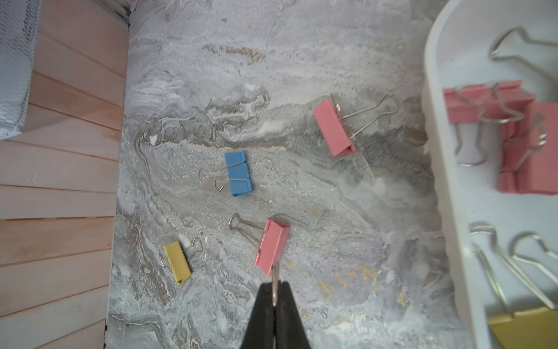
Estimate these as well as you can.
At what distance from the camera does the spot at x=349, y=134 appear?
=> 196 millimeters
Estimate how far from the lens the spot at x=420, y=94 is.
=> 174 millimeters
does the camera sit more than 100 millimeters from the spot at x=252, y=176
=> yes
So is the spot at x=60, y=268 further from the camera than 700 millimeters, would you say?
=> no
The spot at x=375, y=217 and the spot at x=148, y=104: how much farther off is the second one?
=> 172 millimeters
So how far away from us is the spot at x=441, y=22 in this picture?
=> 118 millimeters
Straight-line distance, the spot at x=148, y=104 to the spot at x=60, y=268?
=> 325 millimeters
